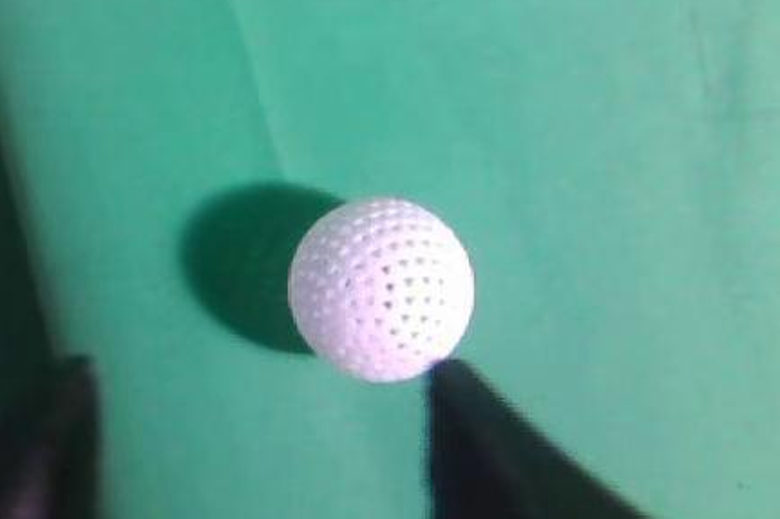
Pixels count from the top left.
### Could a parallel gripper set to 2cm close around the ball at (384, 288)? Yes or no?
no

